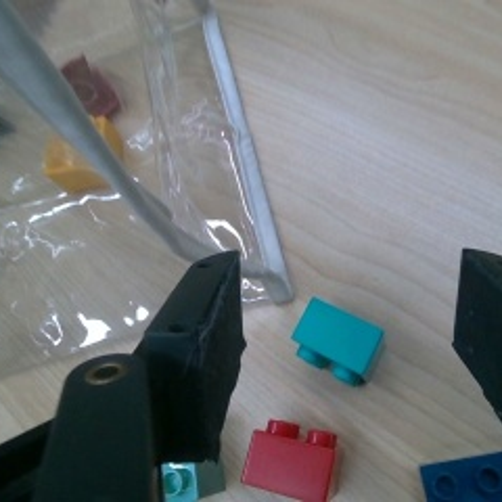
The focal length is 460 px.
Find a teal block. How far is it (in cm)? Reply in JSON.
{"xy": [337, 339], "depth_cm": 17.4}
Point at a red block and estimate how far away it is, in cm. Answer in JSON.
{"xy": [287, 465], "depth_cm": 16.1}
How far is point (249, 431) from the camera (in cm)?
19.8
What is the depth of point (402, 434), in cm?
18.7
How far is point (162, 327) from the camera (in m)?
0.072
